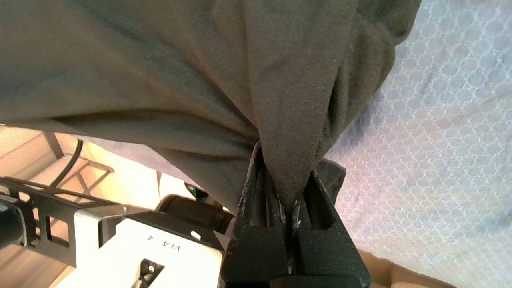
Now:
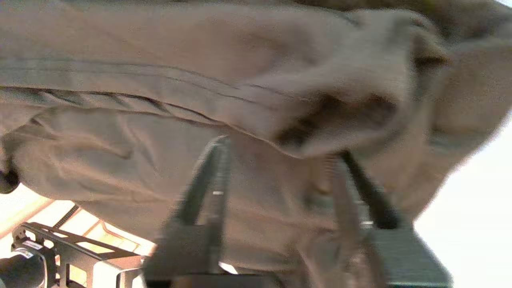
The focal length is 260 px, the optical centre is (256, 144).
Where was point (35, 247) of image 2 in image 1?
[9, 200]
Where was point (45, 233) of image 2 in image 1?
[20, 186]
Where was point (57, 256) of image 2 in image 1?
[35, 208]
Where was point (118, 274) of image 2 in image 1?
[100, 221]
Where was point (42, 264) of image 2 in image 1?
[19, 217]
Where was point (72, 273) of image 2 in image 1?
[53, 225]
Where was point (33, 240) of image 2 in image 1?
[7, 194]
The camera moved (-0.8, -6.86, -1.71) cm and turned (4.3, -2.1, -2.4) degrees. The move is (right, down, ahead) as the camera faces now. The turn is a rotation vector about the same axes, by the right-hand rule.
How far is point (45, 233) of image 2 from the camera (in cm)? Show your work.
Match in image 1: (20, 186)
Lens distortion: small
Corrected for the turn = (20, 186) rotated by (-4.3, 2.1, 2.4) degrees = (32, 195)
Parallax in y = 195 − 233 = -38 px
Pixels from centre = 195 − 144 = 51 px
Depth = (focal length × move down − pixels from centre × move ahead) ÷ parallax = (260 × (-6.86) − 51 × (-1.71)) ÷ (-38) = (-1783.6 − (-87.21)) ÷ (-38) = -1696.39 ÷ (-38) = 44.6 cm
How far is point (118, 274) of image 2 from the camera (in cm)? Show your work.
Match in image 1: (100, 221)
Lens distortion: small
Corrected for the turn = (100, 221) rotated by (-4.3, 2.1, 2.4) degrees = (106, 234)
Parallax in y = 234 − 274 = -40 px
Pixels from centre = 234 − 144 = 90 px
Depth = (focal length × move down − pixels from centre × move ahead) ÷ parallax = (260 × (-6.86) − 90 × (-1.71)) ÷ (-40) = (-1783.6 − (-153.9)) ÷ (-40) = -1629.7 ÷ (-40) = 40.7 cm
